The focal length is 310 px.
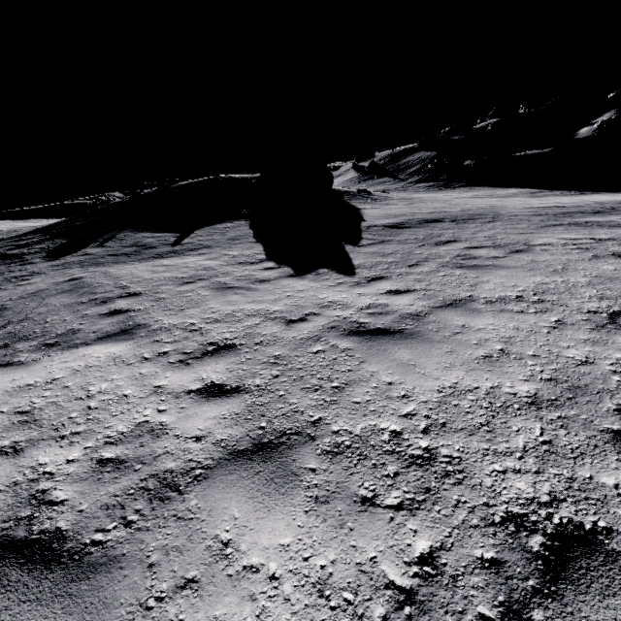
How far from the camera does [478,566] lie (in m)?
1.89

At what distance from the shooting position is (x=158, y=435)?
3.07 metres

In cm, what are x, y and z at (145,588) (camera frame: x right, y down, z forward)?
(-101, 169, 189)

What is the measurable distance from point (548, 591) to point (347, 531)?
1.15 m

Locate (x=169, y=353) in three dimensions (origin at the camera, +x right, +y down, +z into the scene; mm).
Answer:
(-2112, 646, 4645)

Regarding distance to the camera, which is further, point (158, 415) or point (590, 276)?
point (590, 276)

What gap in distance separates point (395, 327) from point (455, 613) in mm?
3481

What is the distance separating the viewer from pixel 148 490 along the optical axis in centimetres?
250

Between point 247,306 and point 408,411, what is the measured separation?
4064 mm

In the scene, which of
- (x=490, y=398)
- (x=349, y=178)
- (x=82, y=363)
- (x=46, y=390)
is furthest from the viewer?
(x=349, y=178)

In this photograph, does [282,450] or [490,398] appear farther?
[490,398]

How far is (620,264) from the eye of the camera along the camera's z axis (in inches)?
253

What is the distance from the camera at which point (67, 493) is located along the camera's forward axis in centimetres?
250

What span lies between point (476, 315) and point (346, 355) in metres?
2.35

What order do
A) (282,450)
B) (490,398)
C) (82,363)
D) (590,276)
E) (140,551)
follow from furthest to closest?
(590,276) → (82,363) → (490,398) → (282,450) → (140,551)

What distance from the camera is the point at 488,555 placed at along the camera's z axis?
1.94m

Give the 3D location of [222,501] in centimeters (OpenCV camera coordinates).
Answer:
(-68, 147, 239)

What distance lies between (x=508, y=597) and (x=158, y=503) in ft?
7.80

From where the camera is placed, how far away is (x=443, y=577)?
184cm

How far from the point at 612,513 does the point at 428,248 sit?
26.5 feet

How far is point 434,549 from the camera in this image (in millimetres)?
1987

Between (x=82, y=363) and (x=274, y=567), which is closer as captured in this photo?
(x=274, y=567)

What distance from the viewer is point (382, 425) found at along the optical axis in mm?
3010
